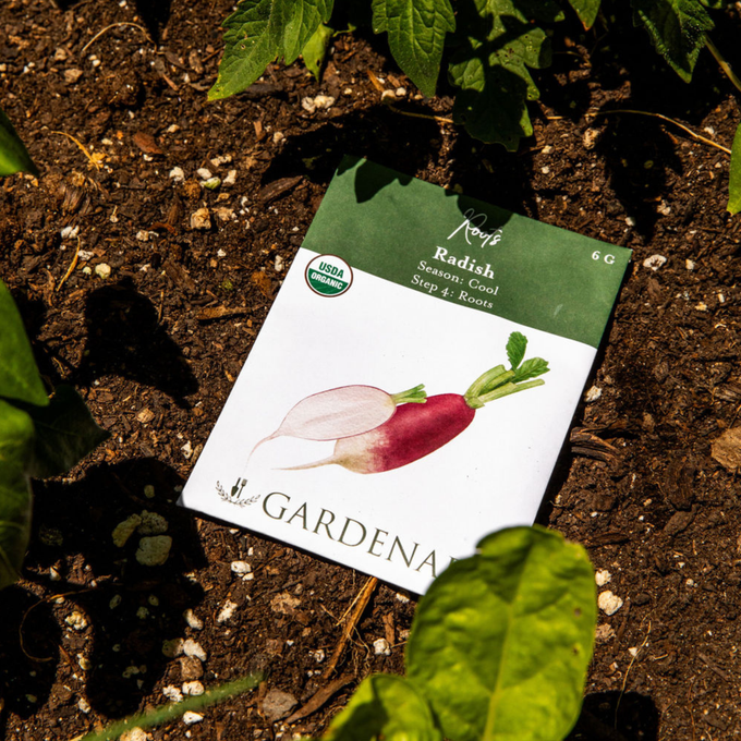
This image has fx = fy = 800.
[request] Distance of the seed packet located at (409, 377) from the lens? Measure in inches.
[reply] It's about 8.2in away.
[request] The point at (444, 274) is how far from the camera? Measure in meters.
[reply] 0.212m.
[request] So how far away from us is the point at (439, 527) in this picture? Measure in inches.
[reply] Its depth is about 8.0in.
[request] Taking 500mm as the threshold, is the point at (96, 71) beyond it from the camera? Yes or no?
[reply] No
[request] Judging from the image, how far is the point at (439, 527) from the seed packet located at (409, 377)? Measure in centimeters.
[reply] Best guess: 3.9cm.
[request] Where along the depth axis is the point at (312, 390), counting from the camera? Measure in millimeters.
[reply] 208mm.
